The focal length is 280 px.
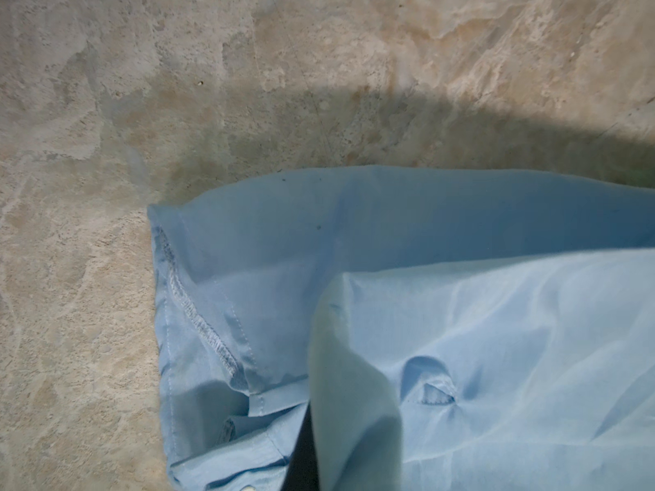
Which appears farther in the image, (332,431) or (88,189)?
(88,189)

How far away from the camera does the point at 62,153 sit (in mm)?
152

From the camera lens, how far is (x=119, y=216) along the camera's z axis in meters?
0.160

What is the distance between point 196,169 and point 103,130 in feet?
0.170

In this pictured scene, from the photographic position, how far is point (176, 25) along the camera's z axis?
0.487ft

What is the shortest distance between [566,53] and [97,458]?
395 mm

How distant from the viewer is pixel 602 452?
0.190 meters

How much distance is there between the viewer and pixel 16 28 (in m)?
0.140

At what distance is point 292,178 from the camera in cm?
15.6

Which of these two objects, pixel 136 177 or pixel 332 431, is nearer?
pixel 332 431

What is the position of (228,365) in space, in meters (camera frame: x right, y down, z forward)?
(-0.061, 0.069, 0.166)

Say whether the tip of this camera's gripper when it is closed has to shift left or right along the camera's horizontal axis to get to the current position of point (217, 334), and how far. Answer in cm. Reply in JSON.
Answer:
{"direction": "left", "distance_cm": 6.3}

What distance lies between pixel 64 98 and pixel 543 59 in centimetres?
27.8

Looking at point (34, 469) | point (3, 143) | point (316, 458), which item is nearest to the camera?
point (316, 458)

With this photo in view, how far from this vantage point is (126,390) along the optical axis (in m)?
0.178

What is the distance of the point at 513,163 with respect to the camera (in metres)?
0.182

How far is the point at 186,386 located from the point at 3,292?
120 mm

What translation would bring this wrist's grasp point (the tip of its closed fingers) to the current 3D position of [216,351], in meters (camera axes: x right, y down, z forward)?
(-0.065, 0.008, 0.073)

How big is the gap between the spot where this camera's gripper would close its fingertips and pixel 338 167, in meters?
0.124

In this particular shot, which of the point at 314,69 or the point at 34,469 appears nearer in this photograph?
the point at 314,69

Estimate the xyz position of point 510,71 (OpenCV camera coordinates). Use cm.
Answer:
(11.1, -9.9, 17.2)

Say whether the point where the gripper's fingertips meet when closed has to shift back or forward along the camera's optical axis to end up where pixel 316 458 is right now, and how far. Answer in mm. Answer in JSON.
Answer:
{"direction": "back", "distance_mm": 28}

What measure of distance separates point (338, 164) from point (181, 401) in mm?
173

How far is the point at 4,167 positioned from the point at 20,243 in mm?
40

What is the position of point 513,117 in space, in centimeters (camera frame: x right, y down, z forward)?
(11.7, -7.5, 17.7)

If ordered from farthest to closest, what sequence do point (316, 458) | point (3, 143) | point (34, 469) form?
point (34, 469) → point (3, 143) → point (316, 458)

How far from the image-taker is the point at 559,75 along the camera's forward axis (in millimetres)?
176
